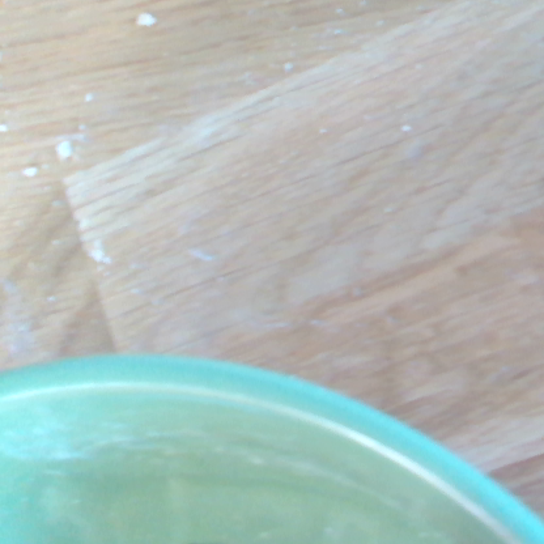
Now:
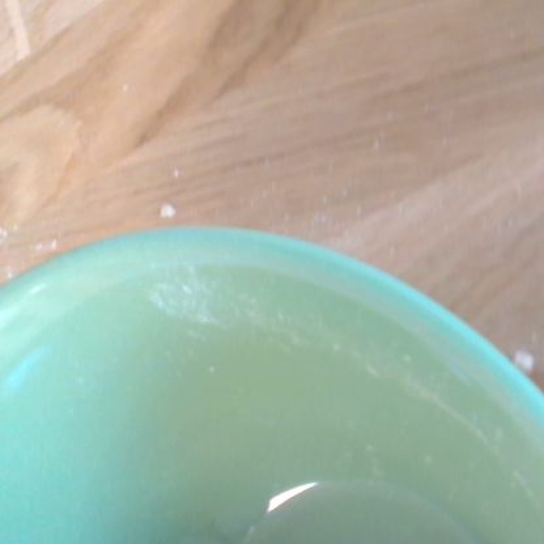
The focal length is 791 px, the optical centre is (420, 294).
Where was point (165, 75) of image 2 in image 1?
out of view
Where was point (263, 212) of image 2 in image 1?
[266, 25]
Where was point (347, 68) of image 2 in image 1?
out of view
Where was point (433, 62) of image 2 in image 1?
out of view
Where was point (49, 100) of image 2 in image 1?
out of view
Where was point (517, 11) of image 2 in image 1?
out of view
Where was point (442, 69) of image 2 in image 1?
out of view
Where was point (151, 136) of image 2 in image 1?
out of view
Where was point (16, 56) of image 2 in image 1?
out of view
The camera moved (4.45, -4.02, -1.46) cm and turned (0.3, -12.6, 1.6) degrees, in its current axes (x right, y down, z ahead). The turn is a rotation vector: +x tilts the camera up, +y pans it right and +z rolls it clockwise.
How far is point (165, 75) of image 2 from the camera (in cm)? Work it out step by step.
Same point in image 1: out of view, so can't triangulate
Depth ≈ 22.3 cm
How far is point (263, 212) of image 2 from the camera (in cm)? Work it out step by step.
Same point in image 1: (266, 25)
Lens distortion: small
With the camera's turn undone = (266, 25) rotated by (-0.3, 12.6, -1.6) degrees = (435, 37)
Parallax in y = 37 − 212 = -175 px
Pixels from centre = 37 − 294 = -257 px
Depth = (focal length × move down − pixels from centre × move ahead) / parallax = (791 × (-4.02) − (-257) × (-1.46)) / (-175) = (-3179.82 − 375.22) / (-175) = -3555.04 / (-175) = 20.3 cm
